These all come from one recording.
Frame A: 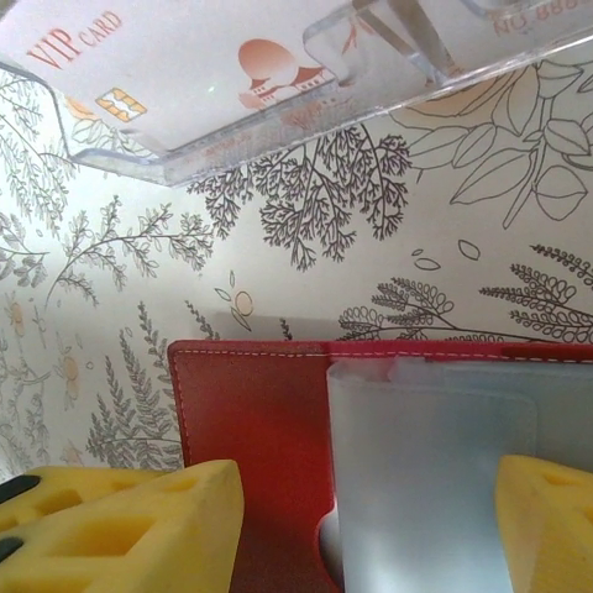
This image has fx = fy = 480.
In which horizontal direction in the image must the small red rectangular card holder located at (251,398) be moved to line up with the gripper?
right
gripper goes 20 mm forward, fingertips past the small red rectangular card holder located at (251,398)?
no
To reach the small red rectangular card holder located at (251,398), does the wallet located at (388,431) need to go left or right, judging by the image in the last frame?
left
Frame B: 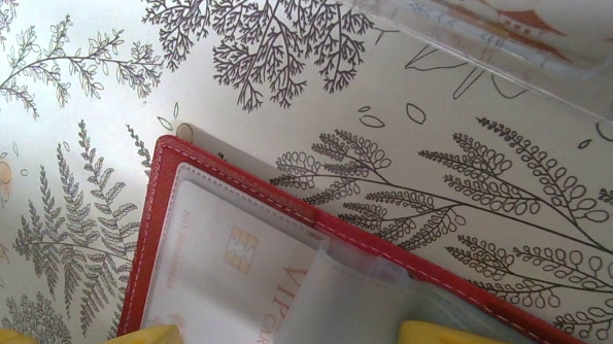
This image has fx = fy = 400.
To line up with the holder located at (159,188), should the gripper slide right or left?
left
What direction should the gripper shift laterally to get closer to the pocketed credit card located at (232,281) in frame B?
left
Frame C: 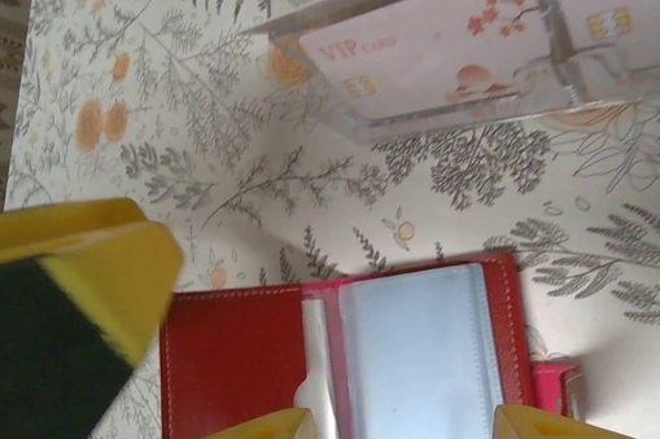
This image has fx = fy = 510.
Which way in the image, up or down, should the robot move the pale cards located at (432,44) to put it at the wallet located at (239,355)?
down
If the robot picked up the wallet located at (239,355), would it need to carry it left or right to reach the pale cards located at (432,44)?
right
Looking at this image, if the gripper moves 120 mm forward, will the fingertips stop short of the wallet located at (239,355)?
no
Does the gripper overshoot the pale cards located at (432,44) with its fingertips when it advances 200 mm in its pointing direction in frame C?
yes
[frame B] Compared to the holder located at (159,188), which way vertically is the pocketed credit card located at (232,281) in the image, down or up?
down
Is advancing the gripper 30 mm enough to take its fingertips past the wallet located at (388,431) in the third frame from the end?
yes
